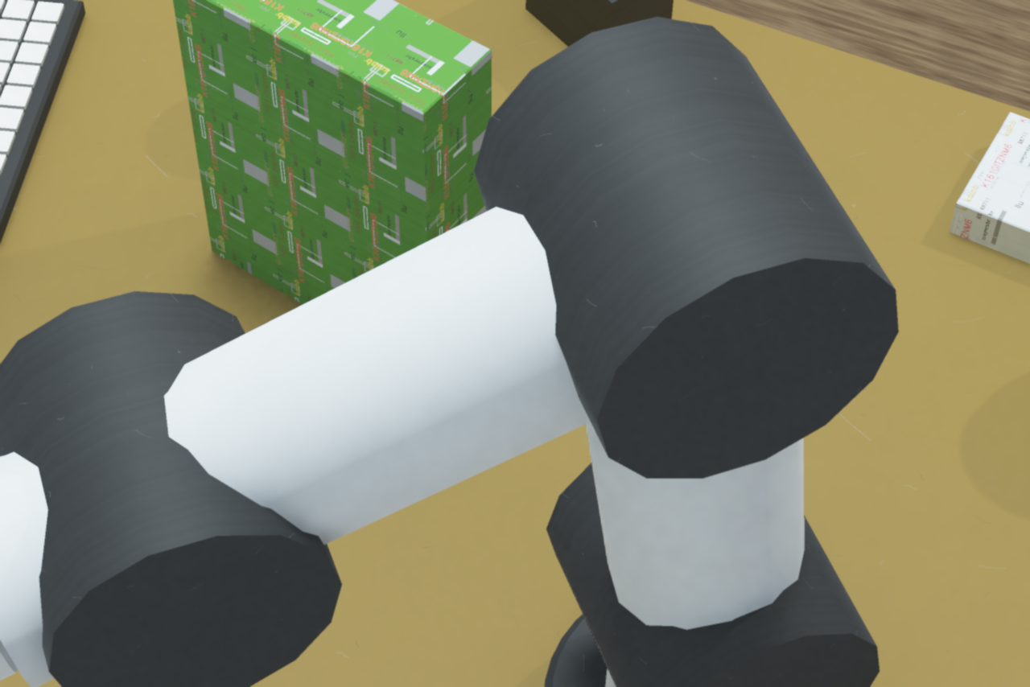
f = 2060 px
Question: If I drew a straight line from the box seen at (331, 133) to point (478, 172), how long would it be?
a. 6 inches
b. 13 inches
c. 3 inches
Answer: b

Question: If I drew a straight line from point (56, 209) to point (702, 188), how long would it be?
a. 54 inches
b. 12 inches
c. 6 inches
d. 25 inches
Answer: d

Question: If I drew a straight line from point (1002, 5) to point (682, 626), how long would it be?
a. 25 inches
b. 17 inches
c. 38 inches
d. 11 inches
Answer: c

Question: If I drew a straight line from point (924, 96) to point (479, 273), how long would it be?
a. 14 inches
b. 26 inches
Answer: b

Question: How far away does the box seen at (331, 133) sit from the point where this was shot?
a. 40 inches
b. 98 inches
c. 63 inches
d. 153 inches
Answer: a

